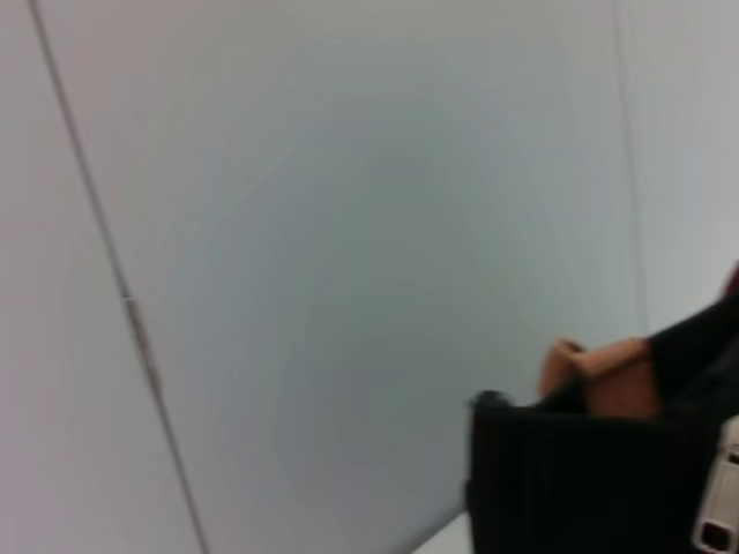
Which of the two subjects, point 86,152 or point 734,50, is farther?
point 734,50

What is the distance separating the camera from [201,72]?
1.123ft

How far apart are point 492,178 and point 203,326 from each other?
0.24 m

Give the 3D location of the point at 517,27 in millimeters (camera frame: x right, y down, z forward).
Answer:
(106, -171, 480)

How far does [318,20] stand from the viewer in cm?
37.8

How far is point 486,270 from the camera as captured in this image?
51.4cm

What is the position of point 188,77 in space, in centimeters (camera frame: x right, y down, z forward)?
(-8.3, -9.7, 33.9)

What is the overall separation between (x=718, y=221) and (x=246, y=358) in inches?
22.14

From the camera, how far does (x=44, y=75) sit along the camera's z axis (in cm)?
30.2

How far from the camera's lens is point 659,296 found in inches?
27.13

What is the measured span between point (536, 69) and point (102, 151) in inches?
12.37

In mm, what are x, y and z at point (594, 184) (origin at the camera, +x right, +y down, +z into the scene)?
(190, -79, 578)

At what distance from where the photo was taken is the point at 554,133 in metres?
0.53

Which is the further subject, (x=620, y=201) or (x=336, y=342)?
(x=620, y=201)

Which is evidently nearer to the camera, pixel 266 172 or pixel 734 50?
pixel 266 172

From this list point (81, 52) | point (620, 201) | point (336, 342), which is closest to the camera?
point (81, 52)

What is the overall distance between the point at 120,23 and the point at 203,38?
0.132 ft

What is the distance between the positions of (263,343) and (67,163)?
141mm

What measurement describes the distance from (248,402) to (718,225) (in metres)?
0.56

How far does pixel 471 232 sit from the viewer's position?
1.623 feet

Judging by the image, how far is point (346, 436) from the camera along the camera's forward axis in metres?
0.46

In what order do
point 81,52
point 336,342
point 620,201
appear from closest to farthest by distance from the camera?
point 81,52
point 336,342
point 620,201

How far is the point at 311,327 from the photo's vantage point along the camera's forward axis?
0.42m
